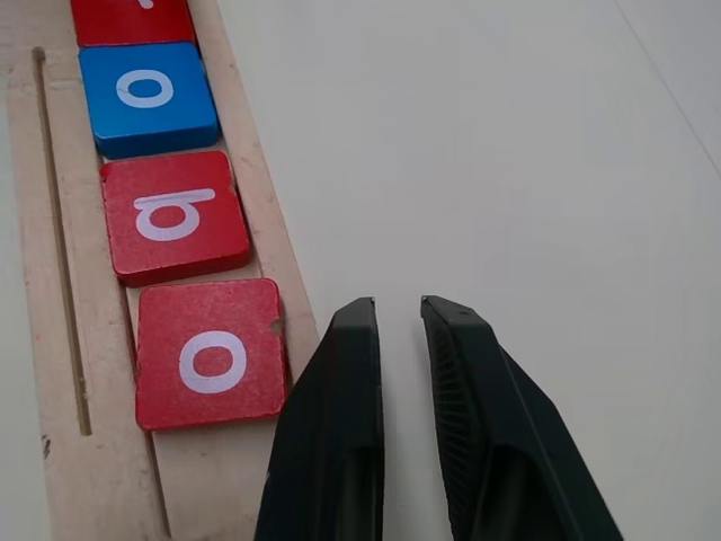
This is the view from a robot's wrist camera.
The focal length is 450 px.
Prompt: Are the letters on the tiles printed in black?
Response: No, they're white.

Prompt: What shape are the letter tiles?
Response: Square with rounded corners

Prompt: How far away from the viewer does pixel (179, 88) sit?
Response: 12.2 centimeters.

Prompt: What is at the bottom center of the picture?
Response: It is a pair of black gripper fingers.

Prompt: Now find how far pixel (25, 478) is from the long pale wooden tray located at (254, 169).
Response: That's roughly 8.9 centimeters.

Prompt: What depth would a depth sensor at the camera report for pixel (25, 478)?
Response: Maybe 9.2 centimeters.

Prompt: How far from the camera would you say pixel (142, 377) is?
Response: Depth: 9.5 centimeters.

